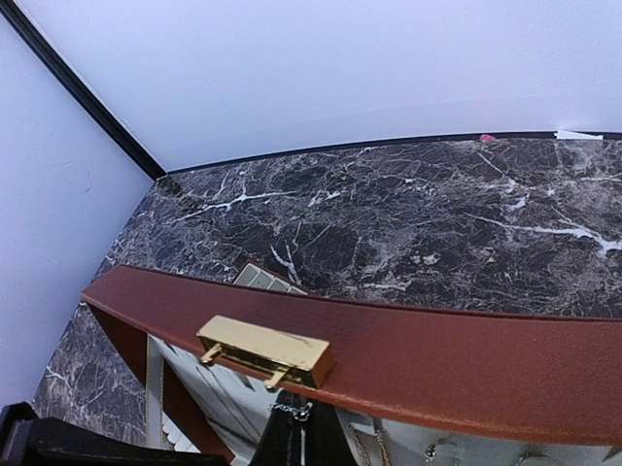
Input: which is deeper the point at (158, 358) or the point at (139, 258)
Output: the point at (139, 258)
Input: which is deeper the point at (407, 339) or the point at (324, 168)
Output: the point at (324, 168)
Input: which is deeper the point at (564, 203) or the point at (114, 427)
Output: the point at (114, 427)
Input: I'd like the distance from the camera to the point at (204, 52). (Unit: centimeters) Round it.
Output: 43 centimetres
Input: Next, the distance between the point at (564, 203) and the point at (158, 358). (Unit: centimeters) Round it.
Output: 35 centimetres
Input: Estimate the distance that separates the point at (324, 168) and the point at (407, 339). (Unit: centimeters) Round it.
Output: 40 centimetres
